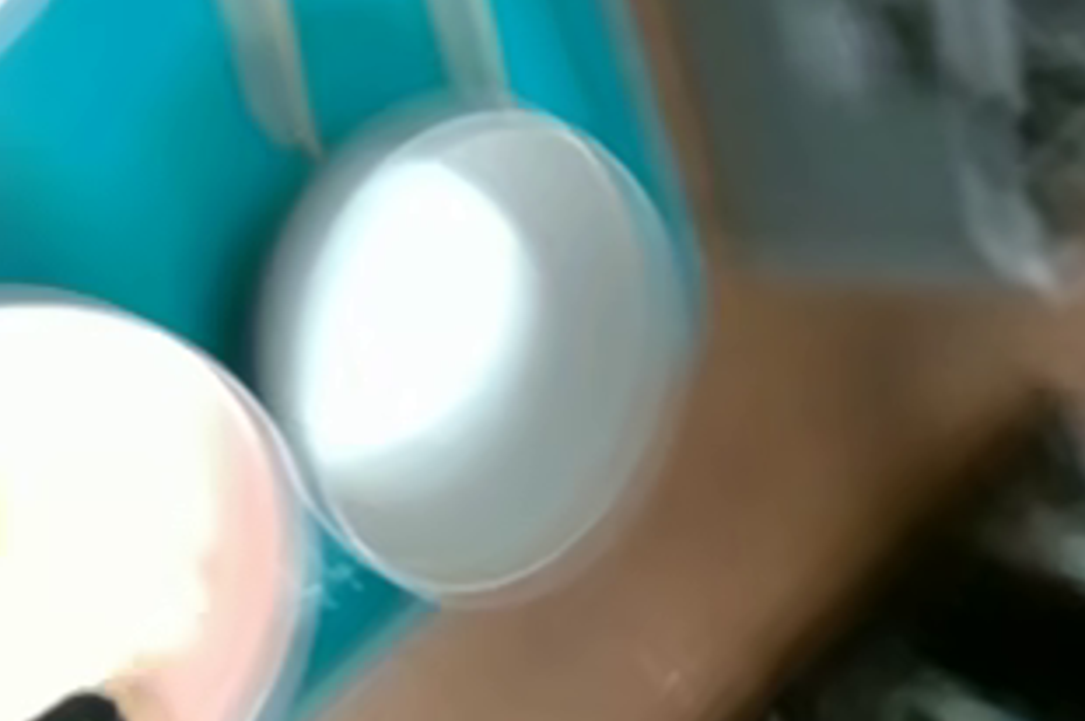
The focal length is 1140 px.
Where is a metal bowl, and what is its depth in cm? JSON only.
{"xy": [477, 327], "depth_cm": 33.1}
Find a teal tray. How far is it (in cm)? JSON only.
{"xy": [89, 176], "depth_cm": 25.9}
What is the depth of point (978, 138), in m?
0.322
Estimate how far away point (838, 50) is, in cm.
33.6
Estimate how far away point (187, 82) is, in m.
0.270
